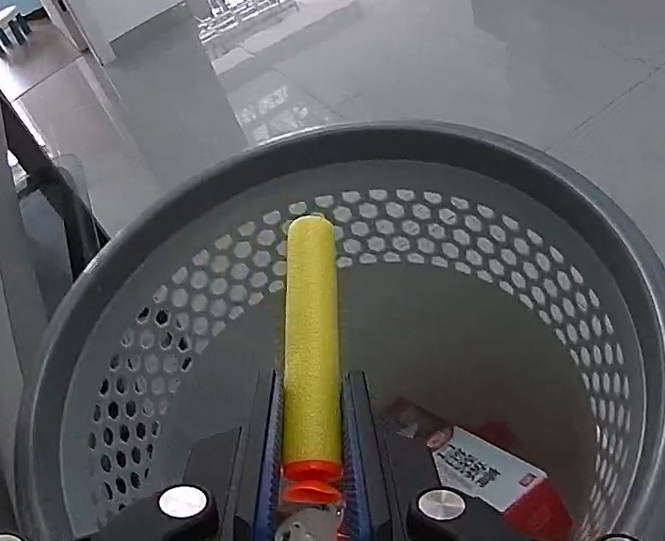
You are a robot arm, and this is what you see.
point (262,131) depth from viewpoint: 157 centimetres
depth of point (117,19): 213 centimetres
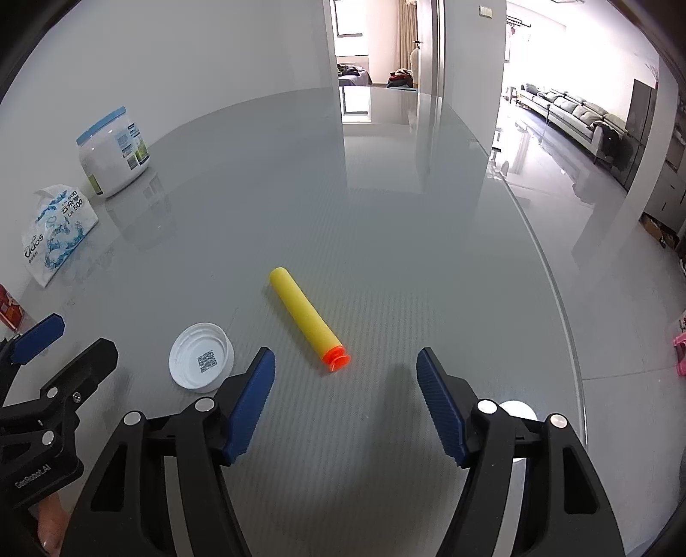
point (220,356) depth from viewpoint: 13 centimetres
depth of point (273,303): 16 centimetres
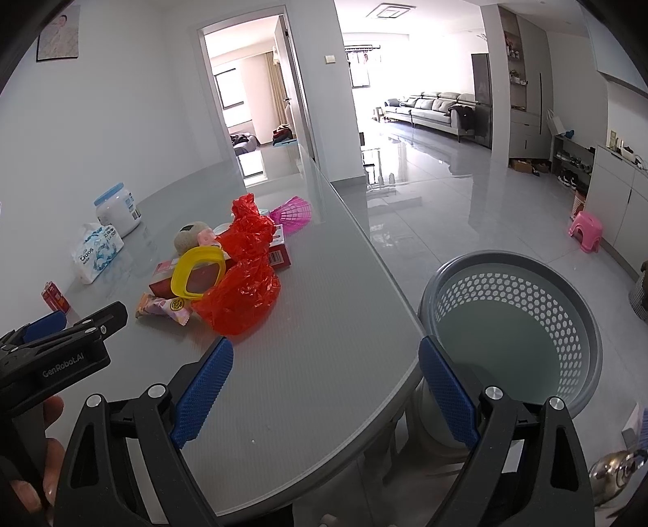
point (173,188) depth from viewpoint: 93 centimetres
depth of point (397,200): 208 centimetres
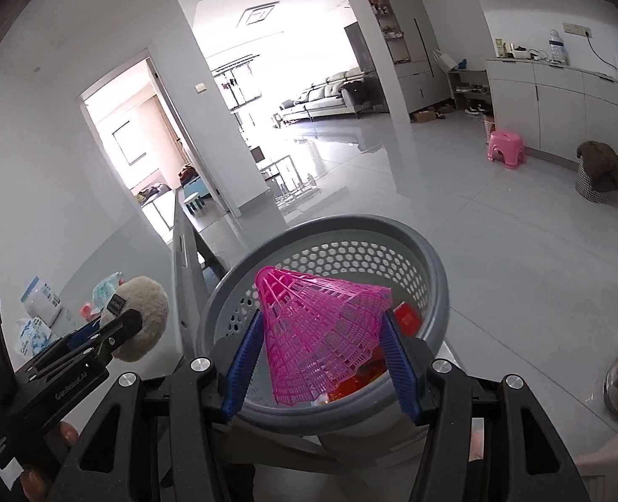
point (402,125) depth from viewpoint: 300 centimetres
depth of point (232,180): 235 centimetres
